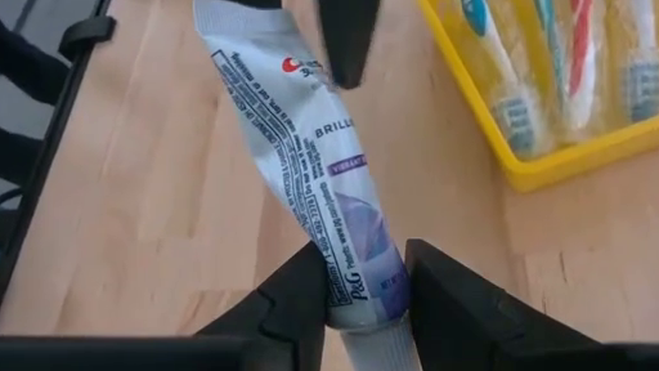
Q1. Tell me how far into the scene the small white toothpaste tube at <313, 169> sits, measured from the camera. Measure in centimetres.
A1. 9.2 cm

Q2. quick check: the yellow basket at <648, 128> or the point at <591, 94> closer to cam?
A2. the yellow basket at <648, 128>

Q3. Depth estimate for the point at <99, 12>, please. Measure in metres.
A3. 0.417 m

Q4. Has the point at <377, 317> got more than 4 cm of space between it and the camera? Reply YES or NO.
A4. YES

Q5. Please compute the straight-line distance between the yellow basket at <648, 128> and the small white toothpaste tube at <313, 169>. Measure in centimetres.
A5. 14.3 cm

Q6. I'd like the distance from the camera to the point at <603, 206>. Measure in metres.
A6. 0.198 m

